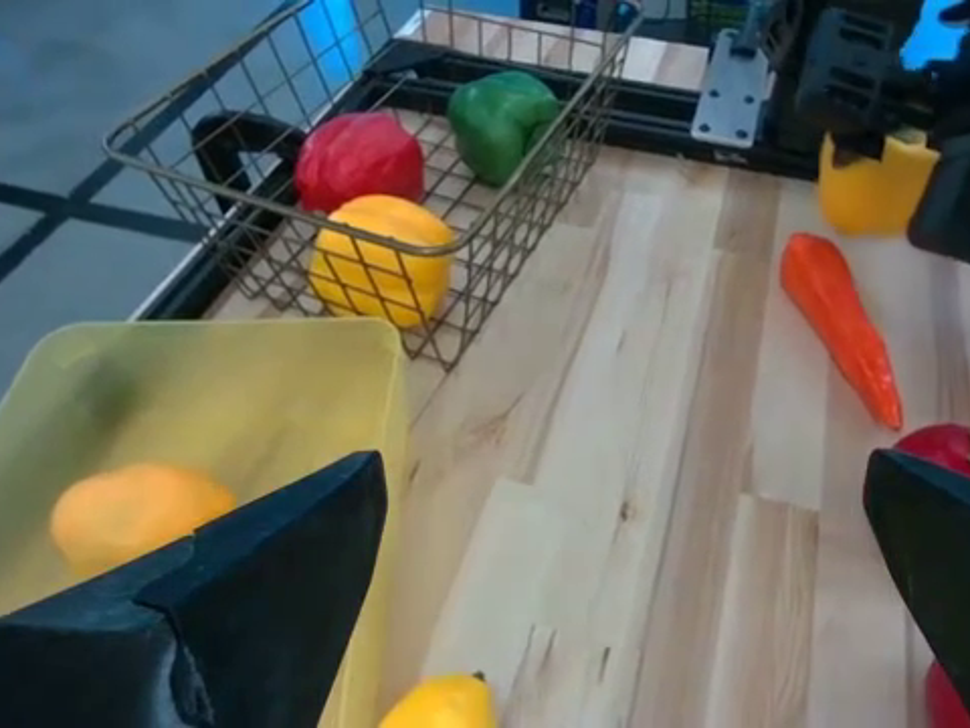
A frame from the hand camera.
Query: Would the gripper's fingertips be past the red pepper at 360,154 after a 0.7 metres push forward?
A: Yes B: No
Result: A: Yes
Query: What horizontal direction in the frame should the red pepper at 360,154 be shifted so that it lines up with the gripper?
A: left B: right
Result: B: right
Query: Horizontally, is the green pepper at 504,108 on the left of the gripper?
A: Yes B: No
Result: A: Yes
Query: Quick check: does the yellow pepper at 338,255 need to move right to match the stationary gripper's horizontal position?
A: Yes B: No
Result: A: Yes
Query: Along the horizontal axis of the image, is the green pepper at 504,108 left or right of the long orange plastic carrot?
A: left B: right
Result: A: left
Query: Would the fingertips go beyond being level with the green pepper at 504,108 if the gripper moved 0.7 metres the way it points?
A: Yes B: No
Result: A: Yes
